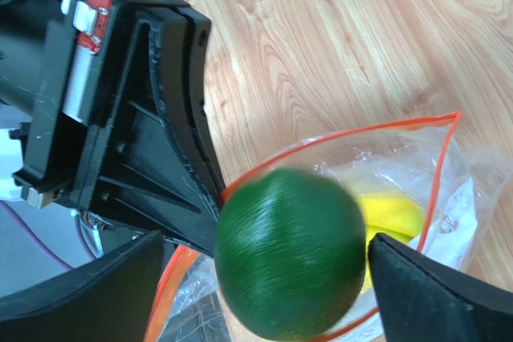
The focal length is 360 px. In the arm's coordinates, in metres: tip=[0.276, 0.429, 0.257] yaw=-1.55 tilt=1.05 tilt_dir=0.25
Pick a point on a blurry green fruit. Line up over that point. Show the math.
Blurry green fruit: at (289, 250)
Going straight down, the gripper lands at: (354, 242)
Gap right in the picture ≈ 0.017 m (measured in the arm's xy plane; from this camera angle, the point appears left of the landing spot)
Gap up in the picture ≈ -0.004 m
Picture right, in the arm's axes = (cos(yaw), sin(yaw)) = (cos(-1.55), sin(-1.55)) = (0.021, -1.000)
Picture up, in the arm's axes = (-sin(yaw), cos(yaw)) = (1.000, 0.021)
Move = gap right * picture right + gap up * picture up = 0.017 * (0.021, -1.000) + (-0.004) * (1.000, 0.021) = (-0.004, -0.017) m
Goal = tip + move = (0.276, 0.429) + (-0.004, -0.017) = (0.272, 0.412) m
Length of the move = sqrt((-0.004)^2 + (-0.017)^2) = 0.017 m
Lined up before the move (within 0.02 m)? 0.017 < 0.02, so yes
